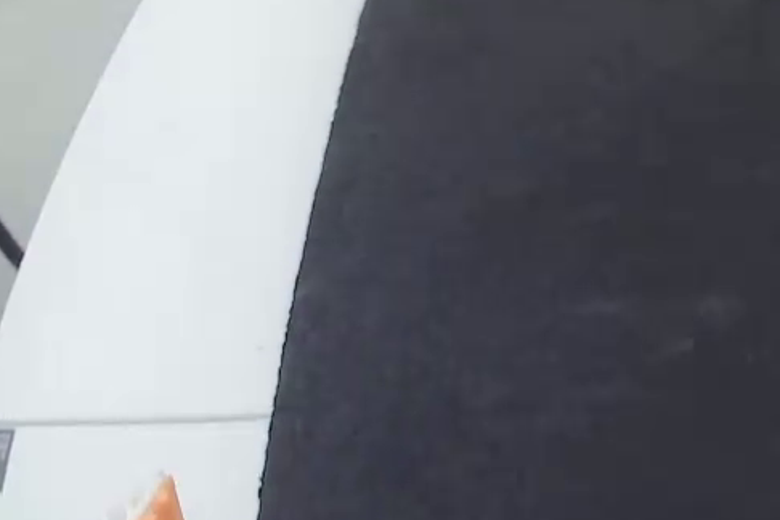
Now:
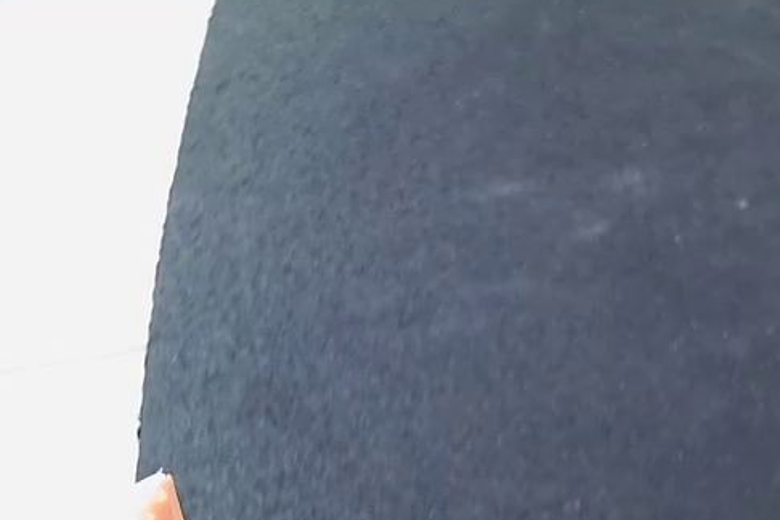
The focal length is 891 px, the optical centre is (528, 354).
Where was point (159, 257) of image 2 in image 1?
[285, 338]
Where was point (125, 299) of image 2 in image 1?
[251, 370]
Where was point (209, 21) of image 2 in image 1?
[332, 124]
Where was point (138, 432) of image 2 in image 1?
[260, 491]
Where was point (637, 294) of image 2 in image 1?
[714, 403]
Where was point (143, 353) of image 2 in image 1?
[268, 421]
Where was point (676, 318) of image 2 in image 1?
[745, 425]
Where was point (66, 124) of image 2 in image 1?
[191, 200]
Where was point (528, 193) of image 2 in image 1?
[625, 310]
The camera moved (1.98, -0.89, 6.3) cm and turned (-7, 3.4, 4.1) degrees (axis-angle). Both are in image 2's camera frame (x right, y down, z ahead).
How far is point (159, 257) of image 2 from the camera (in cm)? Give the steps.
In image 1: (285, 338)
Lens distortion: too large to triangulate
Estimated depth ≈ 41.7 cm
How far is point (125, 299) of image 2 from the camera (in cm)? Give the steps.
In image 1: (251, 370)
Lens distortion: too large to triangulate
Estimated depth ≈ 42.3 cm
